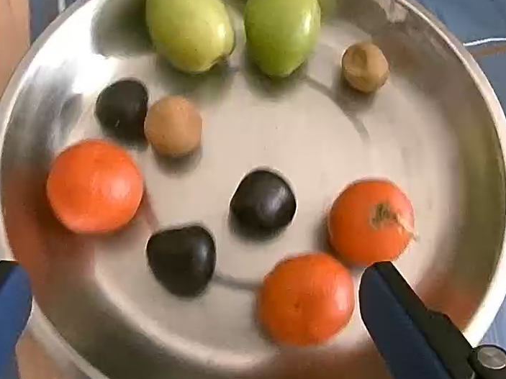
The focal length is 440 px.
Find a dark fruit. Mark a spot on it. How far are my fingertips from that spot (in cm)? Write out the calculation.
Where the fingertips would meet: pixel (195, 266), depth ≈ 12.9 cm
Dark fruit: pixel (181, 259), depth ≈ 16.0 cm
Forward = object depth − fingertip depth = 16.0 − 12.9 = 3.1 cm
Right of the fingertips ≈ -0.5 cm
Down from the fingertips ≈ 0.6 cm
Straight-line distance = √(forward² + right² + down²) = √(3.1² + (-0.5)² + 0.6²) = 3.2 cm
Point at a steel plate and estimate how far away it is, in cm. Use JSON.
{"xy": [432, 140], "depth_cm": 19.5}
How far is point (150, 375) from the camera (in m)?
0.14
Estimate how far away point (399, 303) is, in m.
0.08
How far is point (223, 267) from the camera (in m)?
0.18
